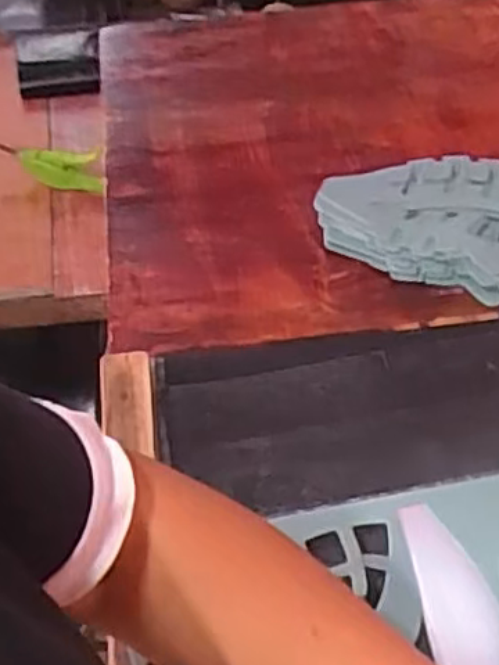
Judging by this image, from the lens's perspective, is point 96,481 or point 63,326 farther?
point 63,326

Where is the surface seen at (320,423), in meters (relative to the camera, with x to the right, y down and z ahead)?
(0.048, 0.061, 0.588)

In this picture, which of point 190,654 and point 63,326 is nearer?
point 190,654

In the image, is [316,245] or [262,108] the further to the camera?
[262,108]

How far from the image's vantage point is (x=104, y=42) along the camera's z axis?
883mm

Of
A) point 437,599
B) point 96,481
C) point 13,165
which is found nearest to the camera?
point 96,481

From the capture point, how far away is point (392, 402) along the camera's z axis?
597 mm

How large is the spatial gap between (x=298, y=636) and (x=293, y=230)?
399 mm

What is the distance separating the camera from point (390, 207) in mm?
683

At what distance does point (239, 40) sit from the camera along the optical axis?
875 millimetres

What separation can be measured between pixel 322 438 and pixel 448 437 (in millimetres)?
83

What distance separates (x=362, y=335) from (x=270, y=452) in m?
0.121

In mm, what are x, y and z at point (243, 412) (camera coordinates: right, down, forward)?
(-4, 54, 592)

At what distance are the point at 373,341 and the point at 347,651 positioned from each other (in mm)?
286

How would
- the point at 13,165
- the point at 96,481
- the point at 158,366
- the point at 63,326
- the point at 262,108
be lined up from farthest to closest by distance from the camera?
1. the point at 13,165
2. the point at 63,326
3. the point at 262,108
4. the point at 158,366
5. the point at 96,481

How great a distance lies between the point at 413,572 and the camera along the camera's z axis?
0.508 m

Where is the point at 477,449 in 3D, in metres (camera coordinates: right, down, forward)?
(0.147, 0.075, 0.563)

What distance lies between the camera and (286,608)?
38.8 centimetres

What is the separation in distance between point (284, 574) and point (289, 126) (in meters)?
0.495

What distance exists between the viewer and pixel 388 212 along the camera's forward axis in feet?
2.227

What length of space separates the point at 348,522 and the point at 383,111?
0.423 metres

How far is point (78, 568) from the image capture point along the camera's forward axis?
0.343 metres

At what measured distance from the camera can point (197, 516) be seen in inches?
15.23
